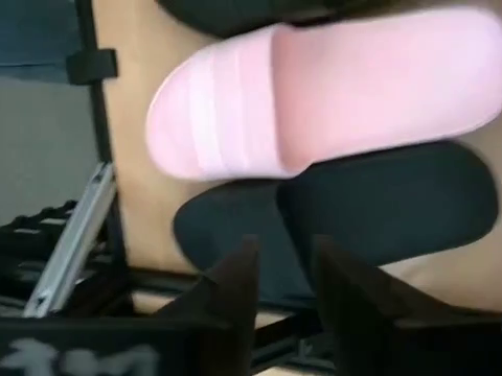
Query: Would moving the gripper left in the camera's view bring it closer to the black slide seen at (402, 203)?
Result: no
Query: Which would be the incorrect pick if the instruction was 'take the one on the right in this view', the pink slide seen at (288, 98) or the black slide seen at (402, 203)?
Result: the pink slide
